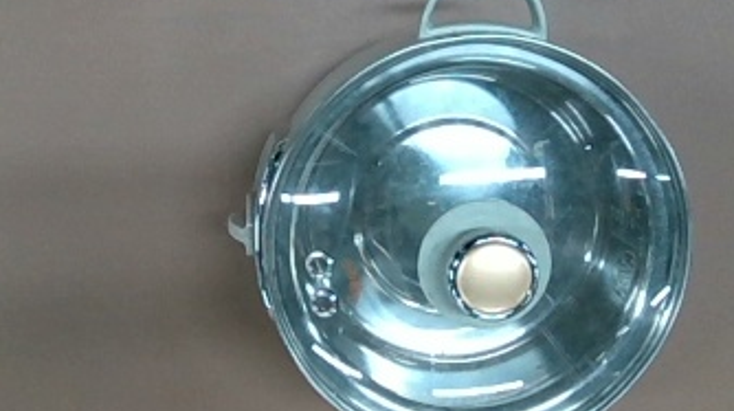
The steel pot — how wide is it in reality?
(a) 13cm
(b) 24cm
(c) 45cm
b
